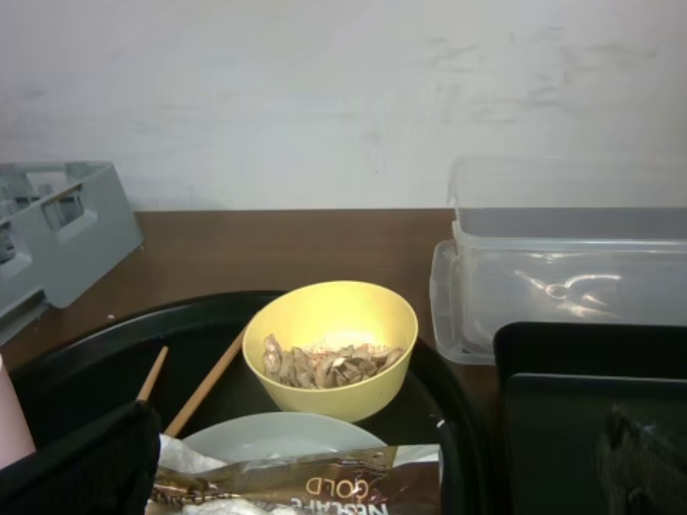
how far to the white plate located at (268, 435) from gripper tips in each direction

2.7 inches to the left, then 5.8 inches down, then 5.6 inches forward

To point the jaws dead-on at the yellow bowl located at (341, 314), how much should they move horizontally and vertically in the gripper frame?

1.2 inches to the left, then 4.8 inches down

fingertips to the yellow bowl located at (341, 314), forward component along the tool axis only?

9.6 inches

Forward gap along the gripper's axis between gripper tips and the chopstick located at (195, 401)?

7.1 inches

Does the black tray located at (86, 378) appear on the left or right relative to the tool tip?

Left

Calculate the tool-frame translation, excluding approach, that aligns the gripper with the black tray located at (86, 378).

9.1 inches to the left, then 6.6 inches down

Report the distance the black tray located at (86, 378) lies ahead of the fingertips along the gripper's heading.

8.6 inches

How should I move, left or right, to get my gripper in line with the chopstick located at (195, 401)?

Left

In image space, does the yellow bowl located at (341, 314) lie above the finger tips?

Yes

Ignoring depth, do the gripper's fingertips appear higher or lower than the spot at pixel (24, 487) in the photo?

Higher

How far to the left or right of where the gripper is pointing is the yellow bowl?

1.2 inches to the left

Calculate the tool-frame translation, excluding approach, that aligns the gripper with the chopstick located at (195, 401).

5.1 inches to the left, then 6.2 inches down

